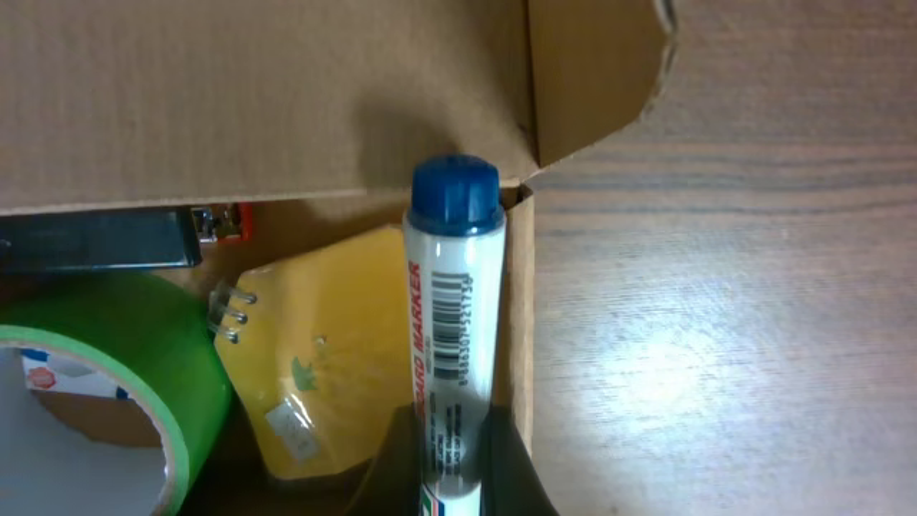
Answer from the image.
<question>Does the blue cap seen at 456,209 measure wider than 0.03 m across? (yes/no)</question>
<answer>no</answer>
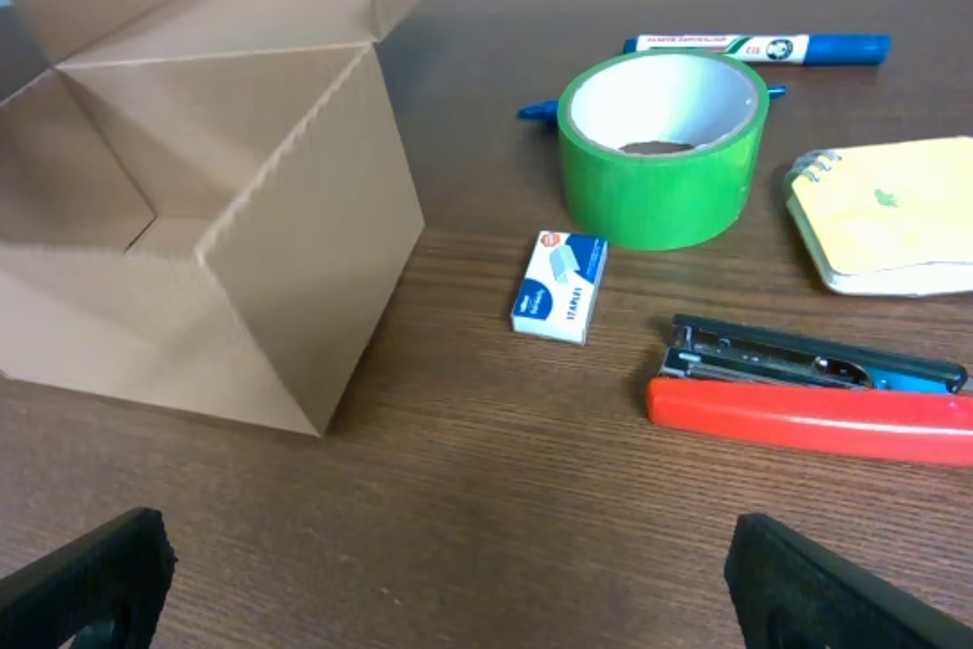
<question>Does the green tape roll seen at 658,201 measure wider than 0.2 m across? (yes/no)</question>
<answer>no</answer>
